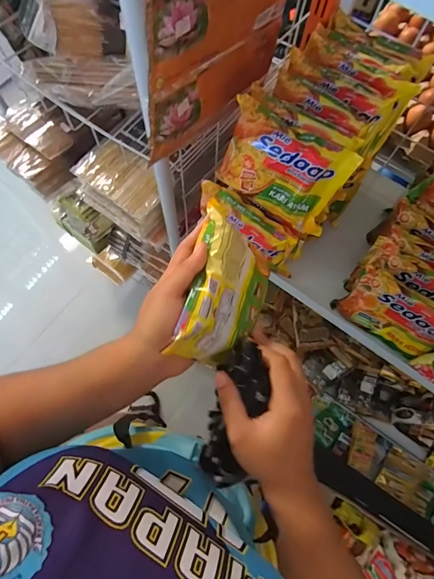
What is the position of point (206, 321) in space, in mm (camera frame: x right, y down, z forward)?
(-9, 28, 307)

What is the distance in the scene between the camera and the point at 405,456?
1.130m

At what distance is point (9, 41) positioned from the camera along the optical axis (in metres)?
0.651

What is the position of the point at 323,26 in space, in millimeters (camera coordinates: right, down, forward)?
(146, -358, 489)

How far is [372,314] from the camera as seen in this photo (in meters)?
0.491

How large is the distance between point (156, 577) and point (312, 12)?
62.5cm

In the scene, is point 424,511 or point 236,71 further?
point 424,511

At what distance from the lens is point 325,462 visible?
1173 mm

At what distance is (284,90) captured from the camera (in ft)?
1.480

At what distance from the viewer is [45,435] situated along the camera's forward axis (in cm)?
31.9

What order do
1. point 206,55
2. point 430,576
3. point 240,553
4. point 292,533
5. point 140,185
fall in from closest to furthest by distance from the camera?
point 240,553 → point 292,533 → point 206,55 → point 140,185 → point 430,576

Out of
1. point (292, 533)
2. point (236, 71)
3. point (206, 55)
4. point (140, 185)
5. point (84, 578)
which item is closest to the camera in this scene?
point (84, 578)

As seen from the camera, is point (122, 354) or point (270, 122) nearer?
point (122, 354)

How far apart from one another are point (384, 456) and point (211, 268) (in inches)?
45.08

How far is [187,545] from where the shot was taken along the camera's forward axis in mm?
241

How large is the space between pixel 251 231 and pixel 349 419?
943 mm

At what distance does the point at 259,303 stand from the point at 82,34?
0.457 m

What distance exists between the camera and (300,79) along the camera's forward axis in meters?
0.443

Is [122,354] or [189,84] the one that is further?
[189,84]

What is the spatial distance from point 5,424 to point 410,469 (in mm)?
1216

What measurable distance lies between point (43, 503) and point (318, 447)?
1140 mm

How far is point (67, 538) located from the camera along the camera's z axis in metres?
0.205

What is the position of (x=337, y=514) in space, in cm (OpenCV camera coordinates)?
(24.9, 46.6, 74.1)
